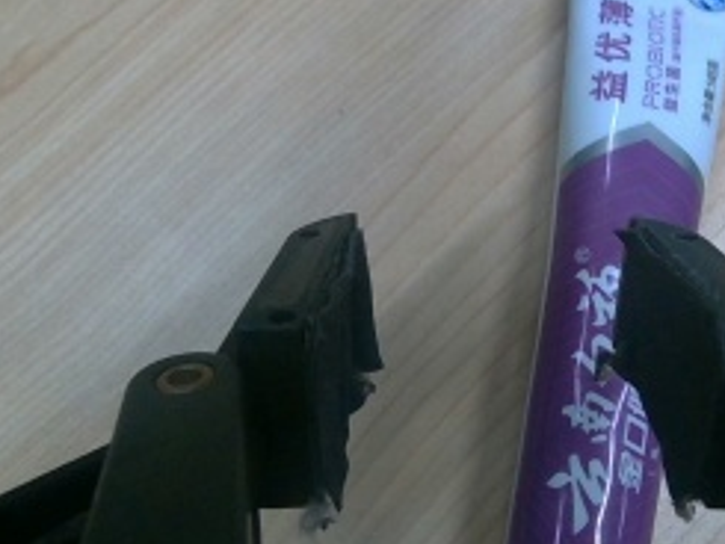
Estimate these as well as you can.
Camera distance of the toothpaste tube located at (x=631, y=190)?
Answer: roughly 13.5 centimetres
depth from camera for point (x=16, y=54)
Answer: roughly 18.5 centimetres
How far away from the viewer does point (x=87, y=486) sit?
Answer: roughly 7.1 centimetres
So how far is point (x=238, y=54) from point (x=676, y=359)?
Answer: roughly 13.9 centimetres
